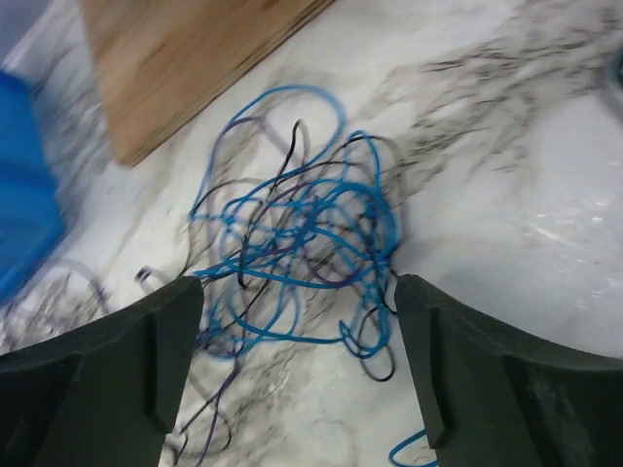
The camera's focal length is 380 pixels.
Q1. On a centred gripper, which side is a bumper pad against the wooden board @ x=167, y=55 least needed, right or left?
A1. Right

Q2. Would a small pan to the right move the wooden board @ x=167, y=55 closer to the edge of the picture?
A2. Yes

